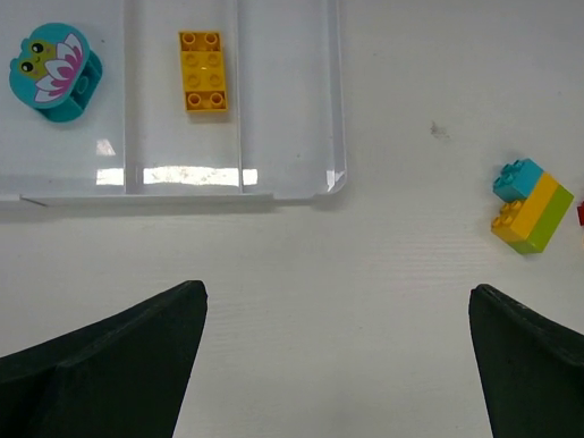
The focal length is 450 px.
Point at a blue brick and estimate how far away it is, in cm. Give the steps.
Position in the image: (517, 180)
Edges: (505, 200), (529, 159)
Size in the image = sqrt((529 - 505)^2 + (200 - 159)^2) = 48 px
Physical size: about 4.1 cm
Depth = focal length * physical size / size in the image = 450 * 4.1 / 48 = 38.4 cm
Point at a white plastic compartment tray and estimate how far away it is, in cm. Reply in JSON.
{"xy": [134, 149], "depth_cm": 34.0}
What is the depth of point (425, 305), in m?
0.388
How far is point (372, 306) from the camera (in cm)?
37.7
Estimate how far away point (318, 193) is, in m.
0.371
